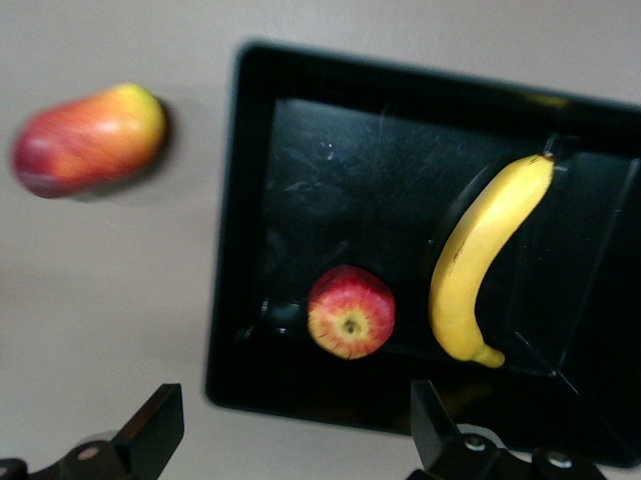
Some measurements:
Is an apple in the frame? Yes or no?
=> Yes.
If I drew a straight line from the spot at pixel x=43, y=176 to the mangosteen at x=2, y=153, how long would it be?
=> I'd need a view that shows the mangosteen, and this one doesn't.
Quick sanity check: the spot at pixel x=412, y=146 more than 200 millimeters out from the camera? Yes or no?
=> Yes.
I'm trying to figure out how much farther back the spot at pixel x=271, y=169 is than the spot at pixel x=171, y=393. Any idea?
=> Around 186 millimeters, I think.
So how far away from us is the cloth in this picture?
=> I can't see the cloth here.
